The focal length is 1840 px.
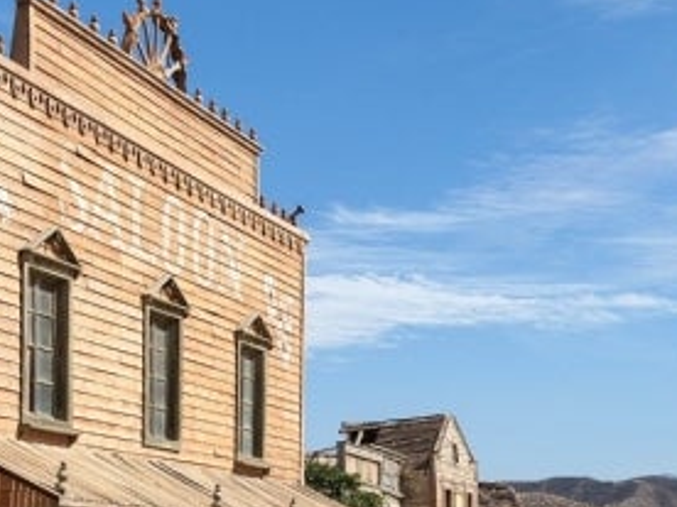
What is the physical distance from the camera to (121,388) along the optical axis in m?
24.7

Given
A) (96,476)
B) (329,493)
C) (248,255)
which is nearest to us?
(96,476)

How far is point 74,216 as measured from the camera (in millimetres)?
23441

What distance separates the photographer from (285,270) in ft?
103

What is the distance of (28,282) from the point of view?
22.2 metres

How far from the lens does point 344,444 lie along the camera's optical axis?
1629 inches

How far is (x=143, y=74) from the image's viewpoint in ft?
87.3

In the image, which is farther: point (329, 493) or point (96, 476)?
point (329, 493)

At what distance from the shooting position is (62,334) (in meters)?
23.1

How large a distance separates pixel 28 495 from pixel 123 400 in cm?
353

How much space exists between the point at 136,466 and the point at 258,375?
6.23 metres

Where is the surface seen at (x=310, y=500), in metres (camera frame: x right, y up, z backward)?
(-0.46, -4.02, -29.71)

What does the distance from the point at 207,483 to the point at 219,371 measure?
8.99 ft

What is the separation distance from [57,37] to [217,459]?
7.54 m

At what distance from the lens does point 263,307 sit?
30301 mm

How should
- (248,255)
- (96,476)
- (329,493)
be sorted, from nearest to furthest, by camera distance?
1. (96,476)
2. (248,255)
3. (329,493)

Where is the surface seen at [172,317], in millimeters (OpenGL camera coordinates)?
(-2383, -920, -26484)

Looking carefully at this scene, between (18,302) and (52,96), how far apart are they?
2.74 metres

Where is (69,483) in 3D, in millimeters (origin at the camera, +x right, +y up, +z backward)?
(-2879, -2471, -19655)

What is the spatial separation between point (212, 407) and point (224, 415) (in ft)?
1.82

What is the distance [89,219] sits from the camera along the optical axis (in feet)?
78.2
